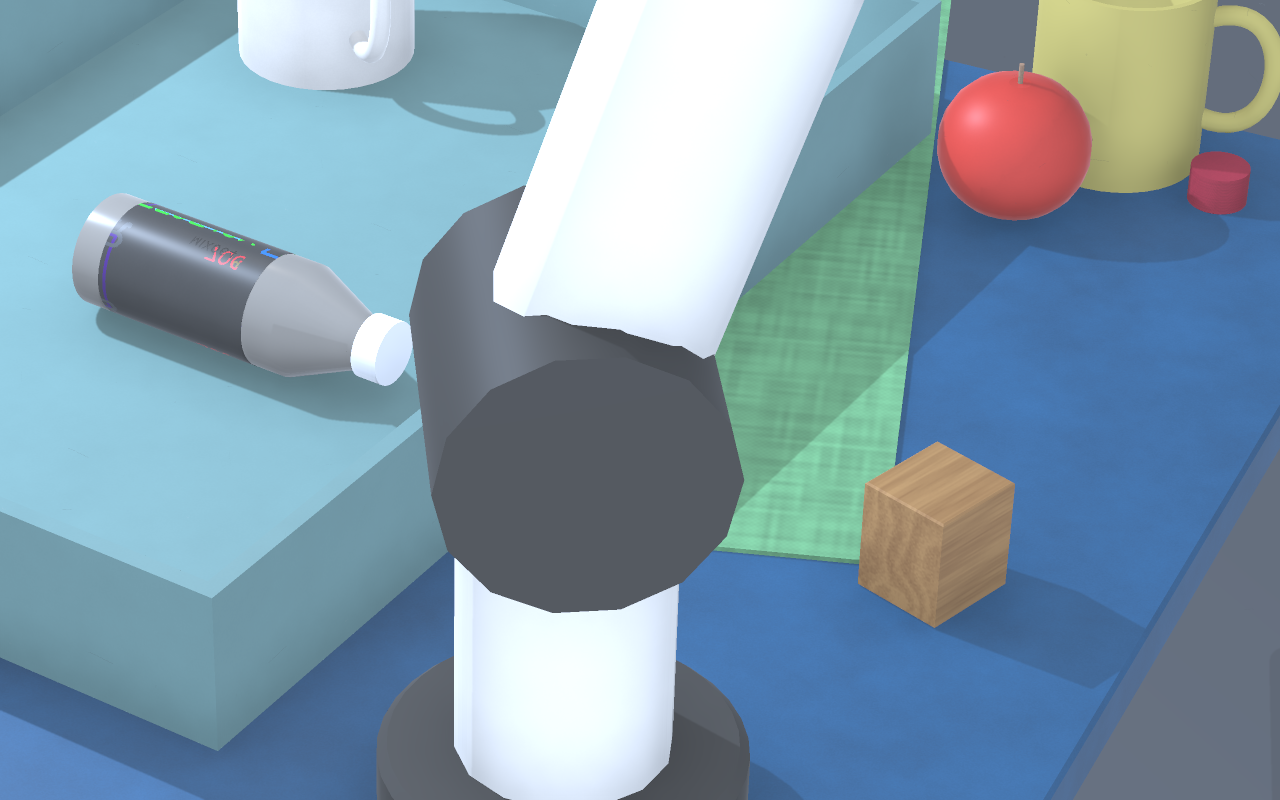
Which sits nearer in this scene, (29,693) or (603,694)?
(603,694)

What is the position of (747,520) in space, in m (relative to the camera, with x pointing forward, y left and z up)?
(1.698, -0.046, -0.052)

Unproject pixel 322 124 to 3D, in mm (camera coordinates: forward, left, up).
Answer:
(1970, 159, 138)

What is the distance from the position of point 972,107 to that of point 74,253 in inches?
17.14

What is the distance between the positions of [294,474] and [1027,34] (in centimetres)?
201.6

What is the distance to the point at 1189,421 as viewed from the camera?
5.828 feet

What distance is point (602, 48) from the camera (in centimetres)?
133.6

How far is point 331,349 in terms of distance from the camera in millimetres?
1743

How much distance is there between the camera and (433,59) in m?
2.030

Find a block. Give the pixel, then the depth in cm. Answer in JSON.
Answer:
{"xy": [935, 533], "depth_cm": 161.6}

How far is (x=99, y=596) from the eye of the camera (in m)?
1.549

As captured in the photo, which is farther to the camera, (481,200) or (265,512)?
(481,200)

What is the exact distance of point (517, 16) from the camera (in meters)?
2.072

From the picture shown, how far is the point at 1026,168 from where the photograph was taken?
187.8 centimetres

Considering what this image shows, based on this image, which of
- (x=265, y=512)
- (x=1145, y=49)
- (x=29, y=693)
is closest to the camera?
(x=29, y=693)

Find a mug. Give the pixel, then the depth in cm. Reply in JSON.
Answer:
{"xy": [1146, 81], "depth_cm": 191.2}

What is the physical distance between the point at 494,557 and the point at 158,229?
0.443 m

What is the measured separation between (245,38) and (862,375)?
1.344ft

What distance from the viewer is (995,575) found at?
1.658 m
